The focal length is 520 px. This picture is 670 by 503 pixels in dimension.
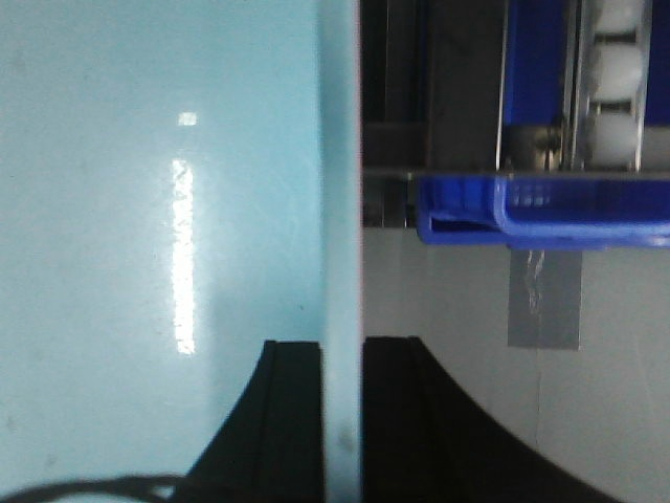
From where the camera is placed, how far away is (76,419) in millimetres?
196

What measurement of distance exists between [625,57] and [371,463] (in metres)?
0.273

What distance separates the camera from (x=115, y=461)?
0.201 m

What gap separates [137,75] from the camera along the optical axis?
0.637 feet

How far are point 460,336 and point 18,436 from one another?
0.912m

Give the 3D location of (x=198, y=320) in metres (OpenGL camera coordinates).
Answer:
(-0.050, -0.032, -0.190)

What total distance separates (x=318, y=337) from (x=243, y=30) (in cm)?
14.3

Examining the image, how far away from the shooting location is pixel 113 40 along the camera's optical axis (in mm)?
206

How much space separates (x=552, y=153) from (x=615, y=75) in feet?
0.161

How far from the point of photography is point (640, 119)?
28.0 centimetres

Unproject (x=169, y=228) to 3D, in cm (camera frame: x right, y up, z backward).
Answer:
(-5.9, 0.2, -18.7)

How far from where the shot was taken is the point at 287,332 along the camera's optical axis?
0.212 metres

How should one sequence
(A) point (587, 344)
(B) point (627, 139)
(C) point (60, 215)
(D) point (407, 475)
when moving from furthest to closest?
(A) point (587, 344)
(B) point (627, 139)
(C) point (60, 215)
(D) point (407, 475)

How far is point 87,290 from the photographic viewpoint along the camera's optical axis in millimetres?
191

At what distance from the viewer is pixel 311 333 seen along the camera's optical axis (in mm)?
237

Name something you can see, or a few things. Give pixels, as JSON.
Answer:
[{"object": "blue box", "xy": [461, 203]}]

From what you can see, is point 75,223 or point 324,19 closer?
point 324,19

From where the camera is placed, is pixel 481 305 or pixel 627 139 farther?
pixel 481 305
